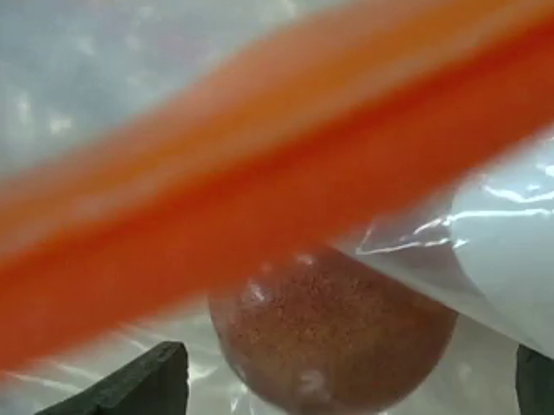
how far is it the surface at (390, 347) to the surface at (265, 27)
Reply in plain English.
=> approx 16.0 centimeters
In terms of depth, which comes first from the camera: the surface at (265, 27) or the surface at (260, 318)? Reply in plain English.
=> The surface at (260, 318) is closest.
How far is the surface at (417, 400) from where the picture was taken? Reply in plain English.
=> Its depth is about 20.7 centimeters.
